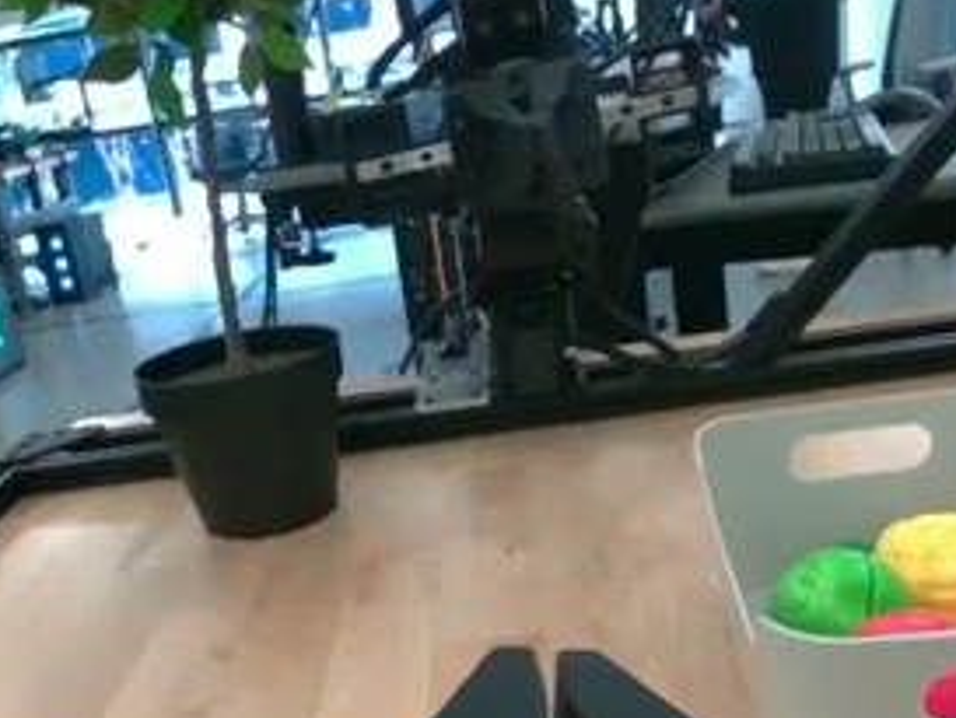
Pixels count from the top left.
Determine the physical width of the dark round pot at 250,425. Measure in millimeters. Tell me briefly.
To grasp the dark round pot at 250,425, the gripper must open about 95 millimeters.

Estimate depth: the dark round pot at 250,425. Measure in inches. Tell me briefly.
From the viewpoint of this photo, the dark round pot at 250,425 is 24.2 inches away.

